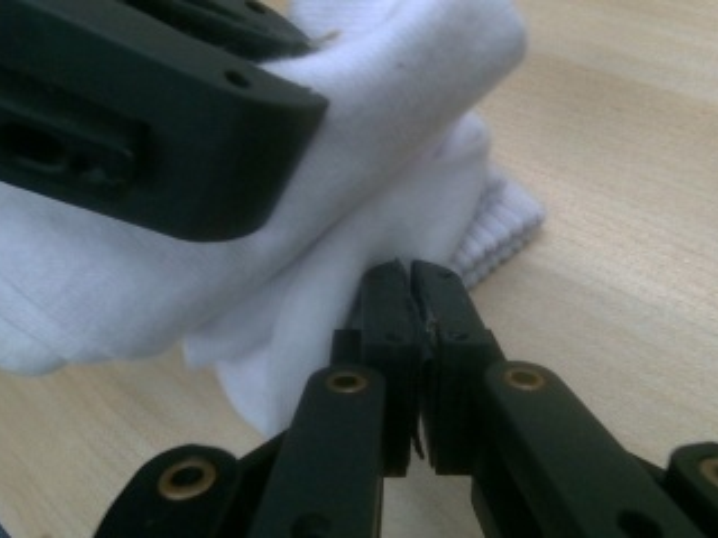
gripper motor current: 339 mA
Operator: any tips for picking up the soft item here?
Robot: Pinch a fold firmly, then lift slowly.
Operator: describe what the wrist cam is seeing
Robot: Black gripper fingers are closed at a bunched-up white fabric item with a ribbed edge, with another black mechanical part at the upper left.
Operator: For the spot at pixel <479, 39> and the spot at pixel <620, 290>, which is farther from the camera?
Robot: spot at pixel <620, 290>
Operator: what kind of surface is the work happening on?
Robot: It looks like a light wood-grain surface, probably a tabletop.
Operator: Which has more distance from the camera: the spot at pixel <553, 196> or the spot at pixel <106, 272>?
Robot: spot at pixel <553, 196>
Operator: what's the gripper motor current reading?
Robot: 339 mA
